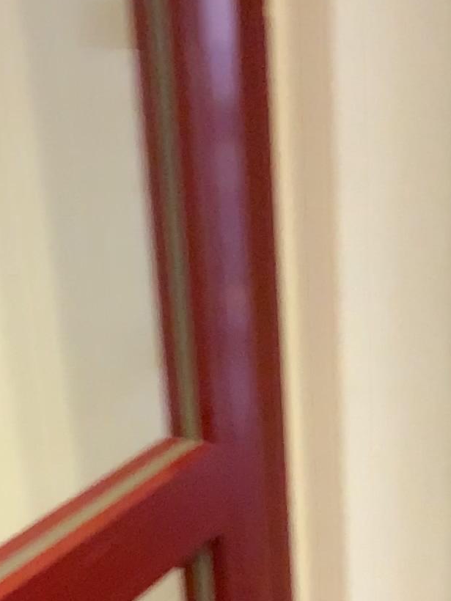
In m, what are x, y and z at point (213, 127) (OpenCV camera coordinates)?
(-0.01, -0.15, 1.04)

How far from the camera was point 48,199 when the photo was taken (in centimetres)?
125

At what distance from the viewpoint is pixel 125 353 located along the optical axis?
4.11 ft

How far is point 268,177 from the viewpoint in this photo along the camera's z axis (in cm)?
104

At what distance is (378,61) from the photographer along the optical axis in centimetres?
109

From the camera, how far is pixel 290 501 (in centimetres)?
115

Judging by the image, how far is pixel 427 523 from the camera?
1.29 meters

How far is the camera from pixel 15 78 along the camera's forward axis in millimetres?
1300

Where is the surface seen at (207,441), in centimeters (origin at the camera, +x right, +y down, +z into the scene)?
(-2, 13, 109)

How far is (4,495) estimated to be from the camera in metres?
1.51

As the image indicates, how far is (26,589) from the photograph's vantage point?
2.85ft
